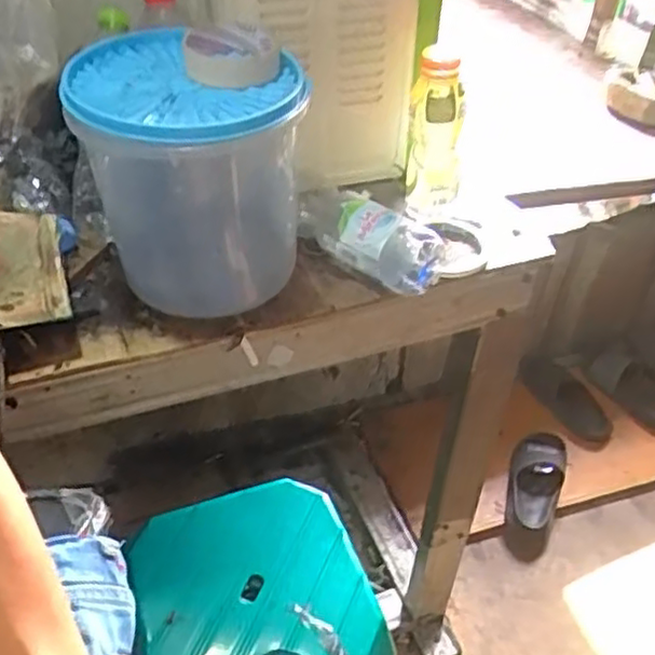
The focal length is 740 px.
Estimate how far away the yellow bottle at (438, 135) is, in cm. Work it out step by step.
Edge pixels: (438, 43), (427, 209)
True span ≈ 17.0 cm
Span in pixels = √((438 - 427)² + (209 - 43)²) = 166 px
Distance = focal length · true span / span in pixels = 740 · 17.0 / 166 = 75.8 cm
